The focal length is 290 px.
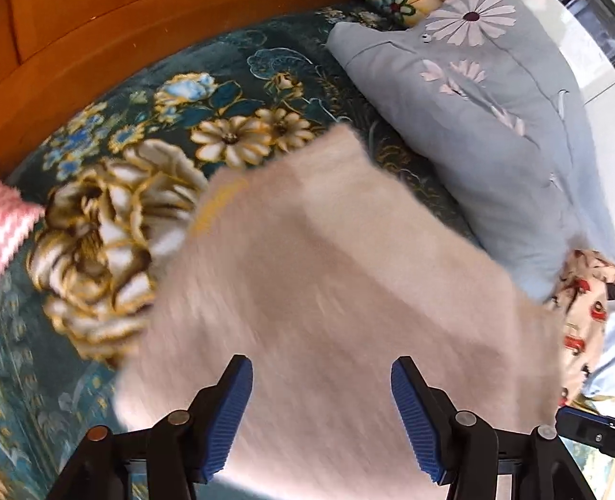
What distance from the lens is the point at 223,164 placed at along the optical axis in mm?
305

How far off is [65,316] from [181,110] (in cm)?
26.9

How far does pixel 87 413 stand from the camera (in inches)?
6.86

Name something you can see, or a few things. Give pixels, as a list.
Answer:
- grey-blue pillow (470, 105)
- floral bedspread (133, 215)

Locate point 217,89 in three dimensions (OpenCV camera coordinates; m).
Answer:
(-0.121, -0.219, 0.341)

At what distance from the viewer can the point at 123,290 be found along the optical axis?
0.222 meters

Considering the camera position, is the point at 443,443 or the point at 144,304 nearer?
the point at 443,443

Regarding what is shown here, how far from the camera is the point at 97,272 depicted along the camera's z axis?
217mm

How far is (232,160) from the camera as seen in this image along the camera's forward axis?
1.017ft

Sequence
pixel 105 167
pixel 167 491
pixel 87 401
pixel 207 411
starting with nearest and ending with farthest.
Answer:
1. pixel 167 491
2. pixel 207 411
3. pixel 87 401
4. pixel 105 167

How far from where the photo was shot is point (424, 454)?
0.219 feet

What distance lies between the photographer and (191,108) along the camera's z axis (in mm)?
319

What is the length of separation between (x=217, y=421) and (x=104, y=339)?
0.199 m

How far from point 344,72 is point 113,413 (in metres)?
0.550

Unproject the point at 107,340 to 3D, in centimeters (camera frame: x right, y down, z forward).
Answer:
(-17.5, 7.5, 20.3)

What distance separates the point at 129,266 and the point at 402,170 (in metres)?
0.358

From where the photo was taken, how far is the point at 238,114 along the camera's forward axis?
33.5 cm

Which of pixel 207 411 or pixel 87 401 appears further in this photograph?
pixel 87 401
